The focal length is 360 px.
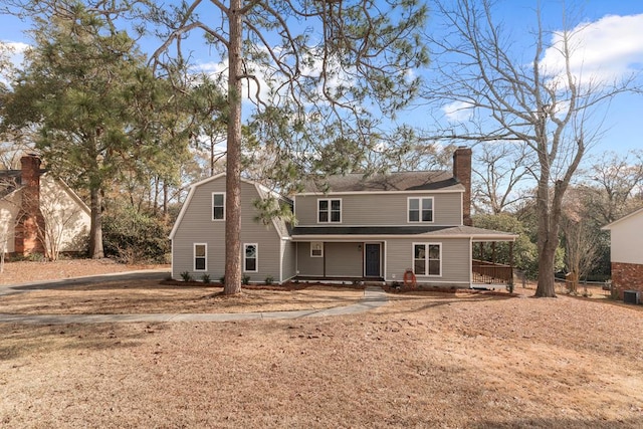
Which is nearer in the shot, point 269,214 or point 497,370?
point 497,370

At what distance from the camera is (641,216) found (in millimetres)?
19703

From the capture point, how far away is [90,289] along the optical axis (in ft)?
45.4

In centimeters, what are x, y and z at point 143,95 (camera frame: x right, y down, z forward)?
(-427, -284, 859)

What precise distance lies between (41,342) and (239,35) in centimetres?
977

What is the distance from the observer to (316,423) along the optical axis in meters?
4.16

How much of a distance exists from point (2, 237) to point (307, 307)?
19.7 m

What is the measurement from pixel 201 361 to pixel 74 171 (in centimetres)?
1751

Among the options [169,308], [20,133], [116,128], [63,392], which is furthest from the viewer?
[20,133]

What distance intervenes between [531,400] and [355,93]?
9.22 meters

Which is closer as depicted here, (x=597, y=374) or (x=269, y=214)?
(x=597, y=374)

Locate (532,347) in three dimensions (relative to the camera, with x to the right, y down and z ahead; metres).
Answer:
(4.52, 2.83, 7.66)

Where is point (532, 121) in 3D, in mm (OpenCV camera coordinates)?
(8451, -3734, 14336)

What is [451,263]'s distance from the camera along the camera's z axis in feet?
54.1

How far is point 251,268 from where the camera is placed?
16500mm

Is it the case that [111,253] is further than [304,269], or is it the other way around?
[111,253]

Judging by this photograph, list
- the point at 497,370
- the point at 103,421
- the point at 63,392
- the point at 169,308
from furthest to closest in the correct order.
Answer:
the point at 169,308 > the point at 497,370 > the point at 63,392 > the point at 103,421

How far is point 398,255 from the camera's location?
17.0 meters

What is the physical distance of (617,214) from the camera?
1183 inches

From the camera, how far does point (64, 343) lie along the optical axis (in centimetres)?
709

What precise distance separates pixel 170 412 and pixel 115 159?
6780 millimetres

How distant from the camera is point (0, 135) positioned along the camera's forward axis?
71.3 ft

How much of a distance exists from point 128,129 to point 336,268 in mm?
11774
